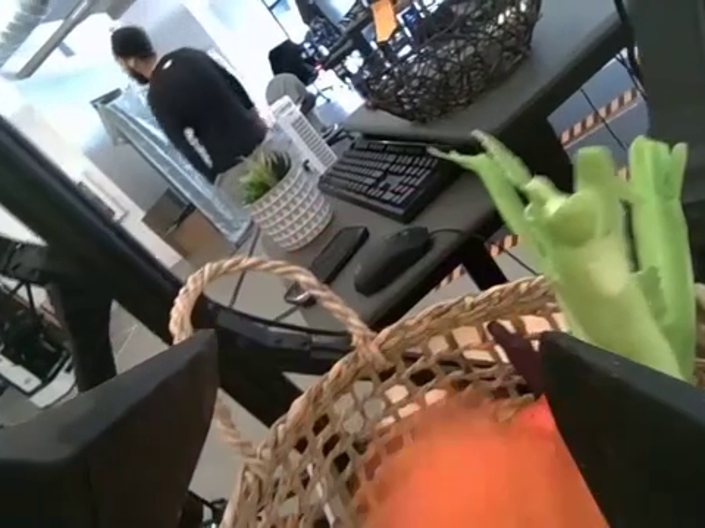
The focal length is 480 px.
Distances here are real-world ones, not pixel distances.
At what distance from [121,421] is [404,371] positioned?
309 millimetres

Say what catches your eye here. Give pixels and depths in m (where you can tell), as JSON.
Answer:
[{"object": "loop handle", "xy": [265, 299]}, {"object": "orange", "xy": [463, 470], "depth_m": 0.342}, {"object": "leek stalks", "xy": [608, 251], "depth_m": 0.141}]

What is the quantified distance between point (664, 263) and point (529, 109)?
1.427ft

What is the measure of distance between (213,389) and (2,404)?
18.227ft

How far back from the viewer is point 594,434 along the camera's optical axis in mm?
88

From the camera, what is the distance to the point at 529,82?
62.4cm

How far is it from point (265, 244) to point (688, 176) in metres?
0.79

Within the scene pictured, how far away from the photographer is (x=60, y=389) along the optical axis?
15.159ft

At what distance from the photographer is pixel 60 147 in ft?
15.34

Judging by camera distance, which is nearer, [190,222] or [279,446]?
[279,446]

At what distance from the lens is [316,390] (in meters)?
0.33

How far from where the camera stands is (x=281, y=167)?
901 mm

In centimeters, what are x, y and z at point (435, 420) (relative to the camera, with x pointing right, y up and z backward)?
(6.5, -12.4, -37.6)

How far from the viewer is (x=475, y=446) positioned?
0.35 m

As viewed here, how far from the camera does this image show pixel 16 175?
290 millimetres

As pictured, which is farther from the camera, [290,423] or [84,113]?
[84,113]

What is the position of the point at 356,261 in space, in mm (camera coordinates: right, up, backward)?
(5, 3, -724)

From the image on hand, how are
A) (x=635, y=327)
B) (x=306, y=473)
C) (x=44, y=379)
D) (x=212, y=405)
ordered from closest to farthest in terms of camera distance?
(x=212, y=405), (x=635, y=327), (x=306, y=473), (x=44, y=379)
